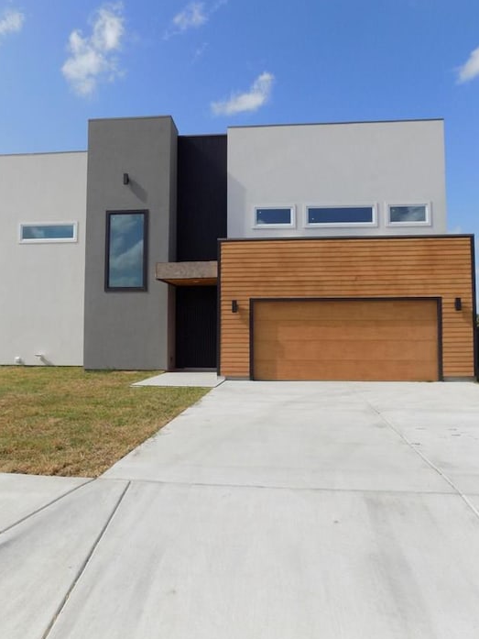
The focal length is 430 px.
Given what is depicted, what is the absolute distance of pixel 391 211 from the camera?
552 inches

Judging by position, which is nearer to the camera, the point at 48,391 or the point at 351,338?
the point at 48,391

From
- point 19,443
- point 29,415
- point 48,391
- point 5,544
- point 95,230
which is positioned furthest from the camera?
point 95,230

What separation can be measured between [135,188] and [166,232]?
1.84 meters

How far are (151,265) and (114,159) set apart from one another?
12.4 feet

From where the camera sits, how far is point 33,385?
10201 millimetres

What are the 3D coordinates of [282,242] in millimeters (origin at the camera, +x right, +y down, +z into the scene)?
(1185, -2122, 11887)

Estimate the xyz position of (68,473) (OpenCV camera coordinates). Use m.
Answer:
(-1.58, 1.42, 3.98)

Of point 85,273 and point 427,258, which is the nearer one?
point 427,258

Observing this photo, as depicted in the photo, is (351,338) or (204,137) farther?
(204,137)

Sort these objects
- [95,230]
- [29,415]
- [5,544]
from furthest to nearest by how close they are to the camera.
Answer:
[95,230]
[29,415]
[5,544]

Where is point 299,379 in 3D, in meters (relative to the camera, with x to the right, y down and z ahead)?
(1.63, 1.60, 11.70)

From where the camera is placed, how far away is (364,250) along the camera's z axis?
38.3 feet

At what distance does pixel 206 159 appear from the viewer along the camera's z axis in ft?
48.9

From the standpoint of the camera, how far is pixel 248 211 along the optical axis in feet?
46.9

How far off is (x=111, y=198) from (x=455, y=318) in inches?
431

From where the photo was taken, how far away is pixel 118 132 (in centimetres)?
1409

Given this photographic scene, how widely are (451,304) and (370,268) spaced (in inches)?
90.7

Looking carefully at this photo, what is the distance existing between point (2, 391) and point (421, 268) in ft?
34.9

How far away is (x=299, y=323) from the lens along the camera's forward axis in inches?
465

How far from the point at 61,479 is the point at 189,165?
42.8ft

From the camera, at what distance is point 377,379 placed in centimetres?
1158

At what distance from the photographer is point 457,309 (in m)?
11.4
